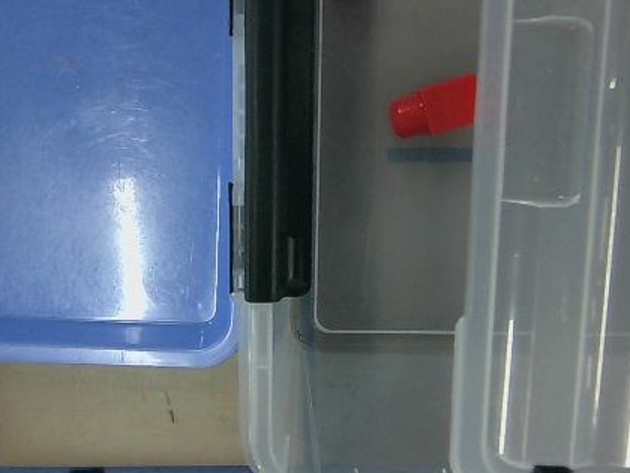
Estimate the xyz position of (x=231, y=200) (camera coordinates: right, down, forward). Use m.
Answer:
(-0.040, -0.017, 0.331)

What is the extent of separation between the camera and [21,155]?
1.566 ft

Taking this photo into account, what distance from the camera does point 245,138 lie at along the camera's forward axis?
1.040ft

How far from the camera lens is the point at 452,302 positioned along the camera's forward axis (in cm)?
51.2

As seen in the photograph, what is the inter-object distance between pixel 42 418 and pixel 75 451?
1.38 inches

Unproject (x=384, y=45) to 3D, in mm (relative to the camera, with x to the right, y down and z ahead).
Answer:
(48, -132, 481)

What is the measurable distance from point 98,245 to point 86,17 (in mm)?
159

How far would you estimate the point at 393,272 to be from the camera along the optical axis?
1.660ft

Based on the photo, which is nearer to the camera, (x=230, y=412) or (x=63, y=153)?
(x=63, y=153)

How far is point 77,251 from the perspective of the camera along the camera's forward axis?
19.28 inches

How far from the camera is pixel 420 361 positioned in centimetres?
51.7

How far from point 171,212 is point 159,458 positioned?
187 mm

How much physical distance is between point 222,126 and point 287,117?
175 mm

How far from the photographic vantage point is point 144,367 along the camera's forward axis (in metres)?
0.51

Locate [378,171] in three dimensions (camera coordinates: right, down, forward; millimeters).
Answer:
(45, -46, 494)

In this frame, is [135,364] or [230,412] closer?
[135,364]

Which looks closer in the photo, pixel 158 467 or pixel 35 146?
pixel 35 146

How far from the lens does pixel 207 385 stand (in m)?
0.51

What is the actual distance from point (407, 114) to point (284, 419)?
8.50 inches

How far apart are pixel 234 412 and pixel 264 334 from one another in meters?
0.21

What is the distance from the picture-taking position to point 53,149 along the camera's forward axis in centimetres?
47.8
